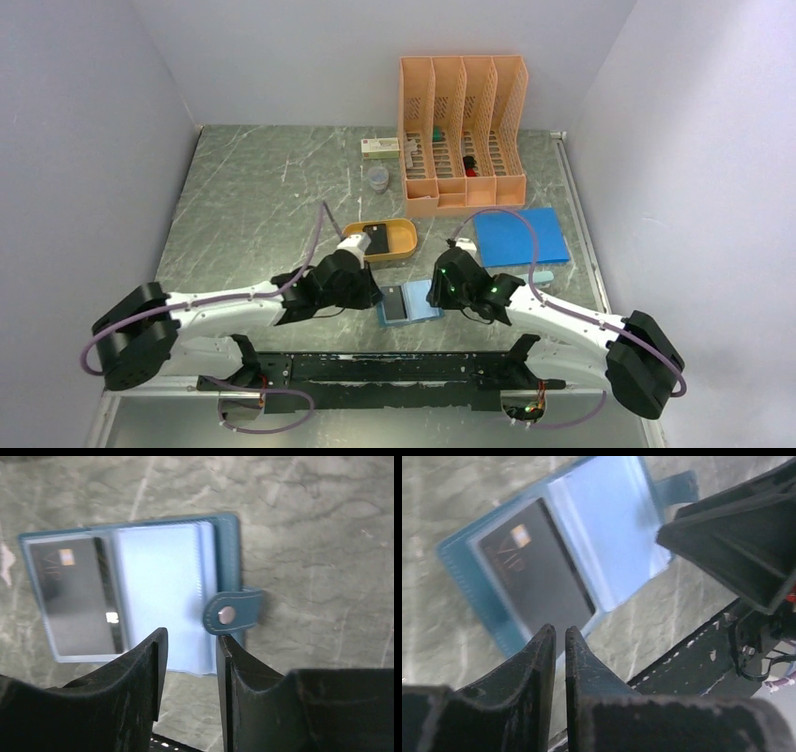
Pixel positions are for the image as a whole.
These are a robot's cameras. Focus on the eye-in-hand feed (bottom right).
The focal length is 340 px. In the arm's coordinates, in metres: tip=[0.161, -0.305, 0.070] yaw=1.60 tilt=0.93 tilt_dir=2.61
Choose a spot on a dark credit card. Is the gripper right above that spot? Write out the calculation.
Dark credit card: pixel (537, 570)
Spot straight below the gripper: (513, 612)
Gap right in the image ≈ 0.016 m
Gap up in the image ≈ 0.023 m
Image right, in the arm's axes = (cos(yaw), sin(yaw)) = (cos(1.60), sin(1.60)) = (-0.029, 1.000)
Image up, in the arm's axes = (-sin(yaw), cos(yaw)) = (-1.000, -0.029)
Move = gap right × image right + gap up × image up = 0.016 × (-0.029, 1.000) + 0.023 × (-1.000, -0.029) = (-0.023, 0.015) m
New position = tip + move = (0.161, -0.305) + (-0.023, 0.015) = (0.138, -0.290) m
Length of the move = √((-0.023)² + 0.015²) = 0.027 m
Lined up (within 0.02 m)? 0.027 ≥ 0.02, so no
